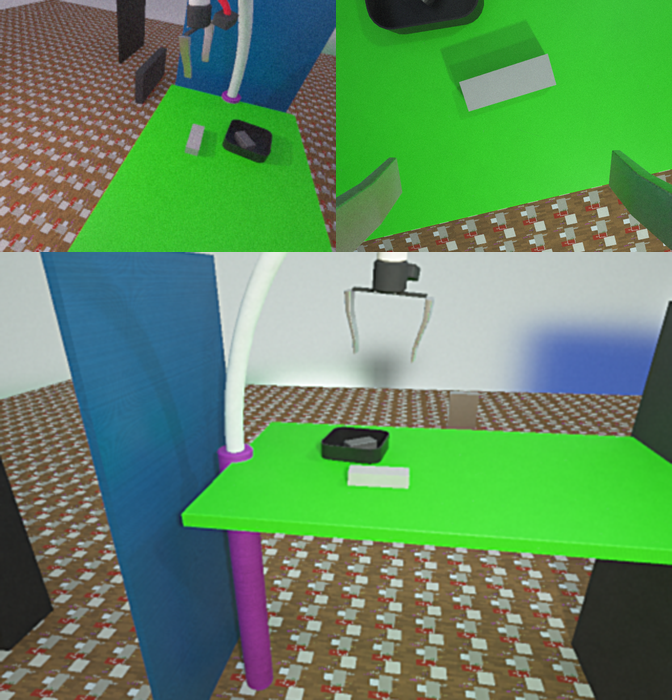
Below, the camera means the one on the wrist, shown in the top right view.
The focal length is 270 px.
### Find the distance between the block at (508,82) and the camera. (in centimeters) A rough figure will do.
38 cm.

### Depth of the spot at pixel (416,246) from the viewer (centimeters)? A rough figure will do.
138 cm.

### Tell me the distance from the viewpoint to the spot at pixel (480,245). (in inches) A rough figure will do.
53 in.

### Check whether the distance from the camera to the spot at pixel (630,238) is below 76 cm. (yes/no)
No.

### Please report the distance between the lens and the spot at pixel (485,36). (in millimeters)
400 mm.

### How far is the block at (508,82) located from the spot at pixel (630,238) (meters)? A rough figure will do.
1.24 m.

